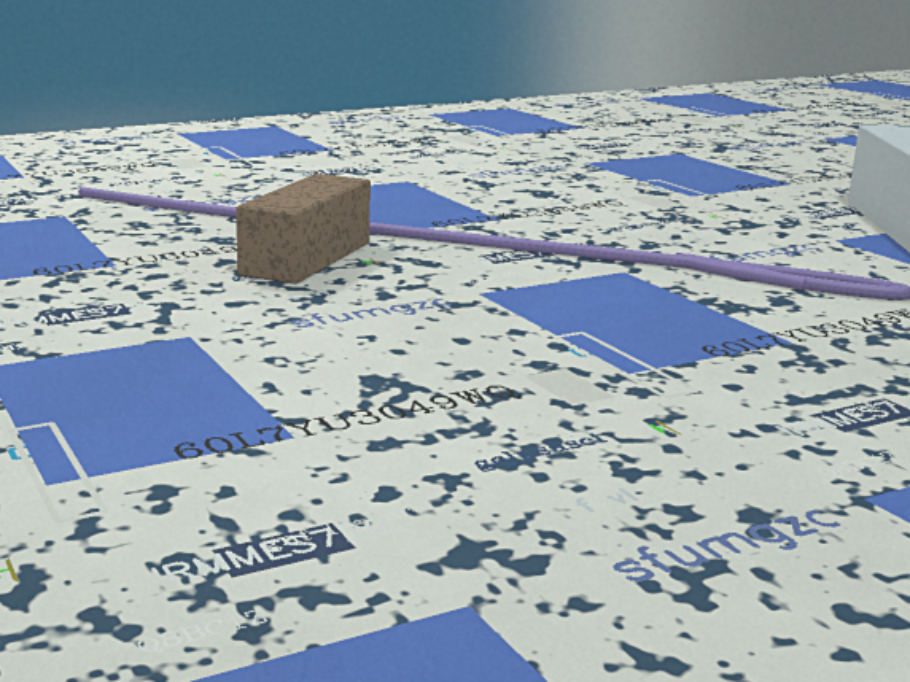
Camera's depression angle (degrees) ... 20
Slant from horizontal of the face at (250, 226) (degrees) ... 90
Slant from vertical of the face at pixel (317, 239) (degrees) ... 0
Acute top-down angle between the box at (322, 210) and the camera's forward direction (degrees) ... 20
